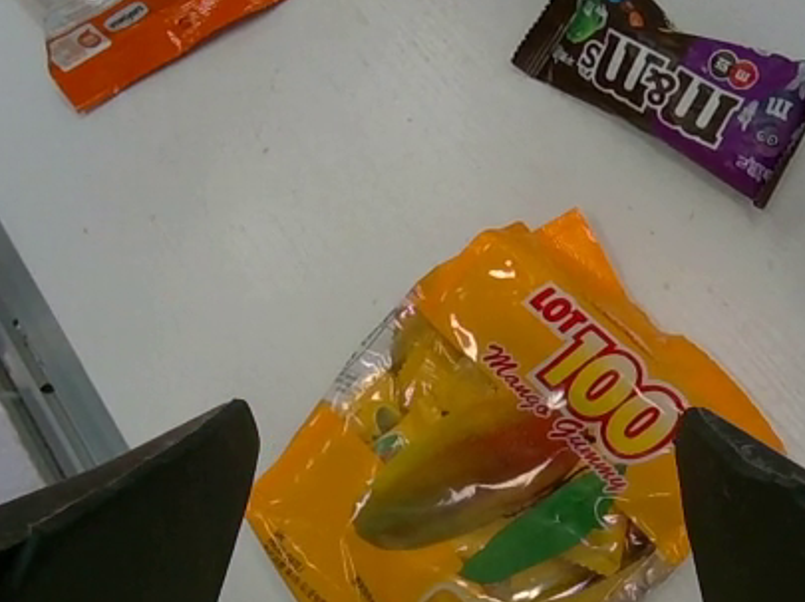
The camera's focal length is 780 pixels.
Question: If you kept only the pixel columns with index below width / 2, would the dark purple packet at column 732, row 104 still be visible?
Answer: no

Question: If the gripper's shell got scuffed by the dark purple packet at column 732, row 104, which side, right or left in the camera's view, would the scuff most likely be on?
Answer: right

